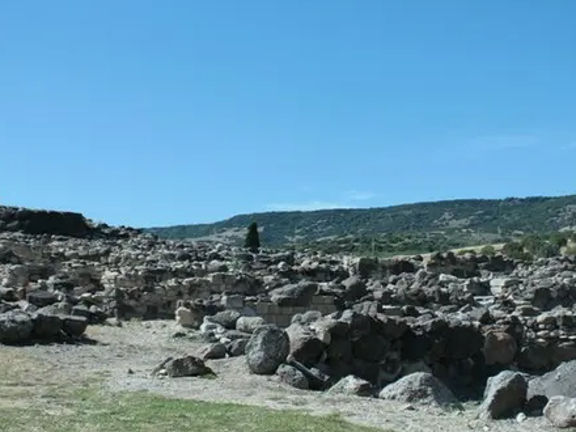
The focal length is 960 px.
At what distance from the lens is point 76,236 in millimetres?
41243

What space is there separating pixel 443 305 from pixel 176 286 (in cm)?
653

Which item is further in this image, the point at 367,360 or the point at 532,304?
the point at 532,304

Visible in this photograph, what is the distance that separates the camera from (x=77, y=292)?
24.6m

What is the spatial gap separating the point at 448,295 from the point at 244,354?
31.3 feet

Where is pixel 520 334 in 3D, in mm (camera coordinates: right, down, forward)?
(3966, 2021, 16404)

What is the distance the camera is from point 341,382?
13.3 metres

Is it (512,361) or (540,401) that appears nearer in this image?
(540,401)

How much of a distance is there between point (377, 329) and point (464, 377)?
1.66 m

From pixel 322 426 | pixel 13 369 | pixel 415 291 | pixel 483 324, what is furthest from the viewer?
pixel 415 291

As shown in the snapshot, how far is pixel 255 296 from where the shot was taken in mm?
23113

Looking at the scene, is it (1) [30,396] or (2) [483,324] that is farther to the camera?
(2) [483,324]

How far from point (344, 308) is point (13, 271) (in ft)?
31.5

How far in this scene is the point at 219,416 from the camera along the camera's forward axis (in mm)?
10559

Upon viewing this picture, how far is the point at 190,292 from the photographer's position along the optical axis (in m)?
23.8

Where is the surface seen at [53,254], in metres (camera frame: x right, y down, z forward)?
(-7.65, 1.25, 31.37)

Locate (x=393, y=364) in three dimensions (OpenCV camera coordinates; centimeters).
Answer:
(166, 234, 1519)

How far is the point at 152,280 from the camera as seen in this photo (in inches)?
970

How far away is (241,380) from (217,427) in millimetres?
3357

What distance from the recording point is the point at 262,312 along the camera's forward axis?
2097 cm

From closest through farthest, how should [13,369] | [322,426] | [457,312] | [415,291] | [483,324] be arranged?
[322,426], [13,369], [483,324], [457,312], [415,291]

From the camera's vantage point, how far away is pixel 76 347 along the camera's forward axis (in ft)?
55.1

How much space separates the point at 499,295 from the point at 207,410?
1632 cm
